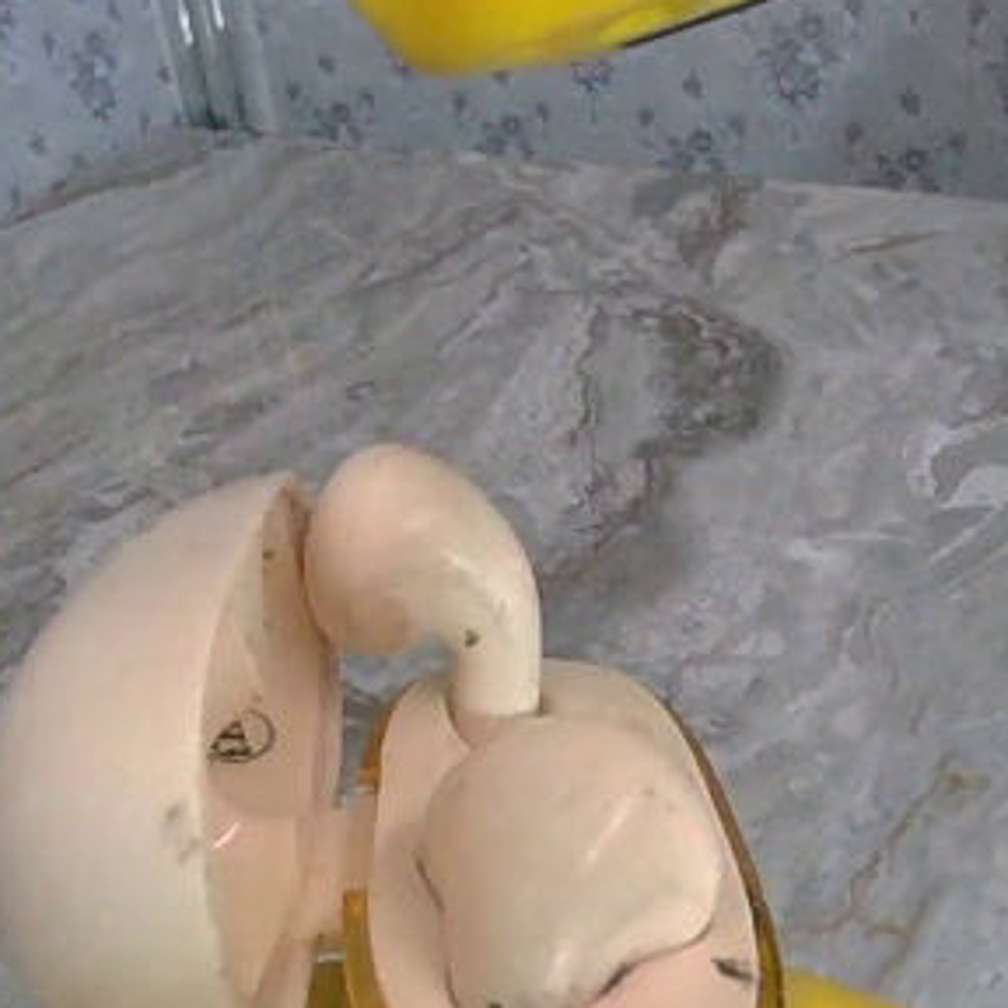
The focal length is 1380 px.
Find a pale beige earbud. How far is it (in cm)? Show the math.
Location: (572, 859)
Opposite edges: (440, 896), (716, 831)
Apparent size = √((716 − 440)² + (896 − 831)²) = 284 px
Real size ≈ 1.5 cm
Distance from the camera = focal length × real size / apparent size = 1380 × 1.5 / 284 = 7.3 cm
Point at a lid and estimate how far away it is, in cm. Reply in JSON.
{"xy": [159, 838], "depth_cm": 6.5}
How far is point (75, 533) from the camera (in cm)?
47.0
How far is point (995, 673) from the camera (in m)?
0.385
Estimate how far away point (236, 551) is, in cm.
7.7
